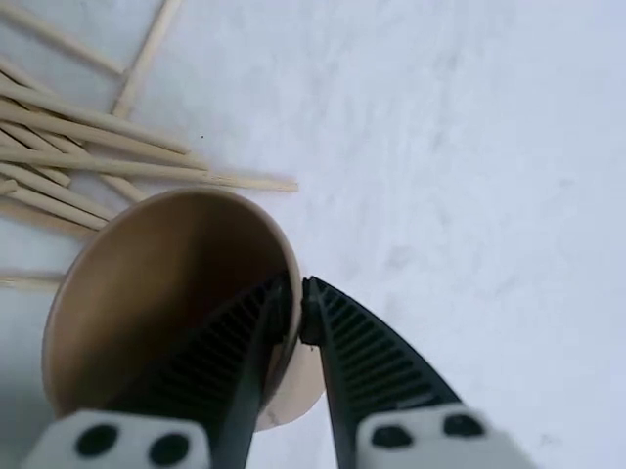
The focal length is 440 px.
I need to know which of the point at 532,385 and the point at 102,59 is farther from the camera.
the point at 532,385
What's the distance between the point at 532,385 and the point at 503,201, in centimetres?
about 9.7 cm
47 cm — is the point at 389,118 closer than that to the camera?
yes
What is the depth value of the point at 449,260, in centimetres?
about 20.9 cm
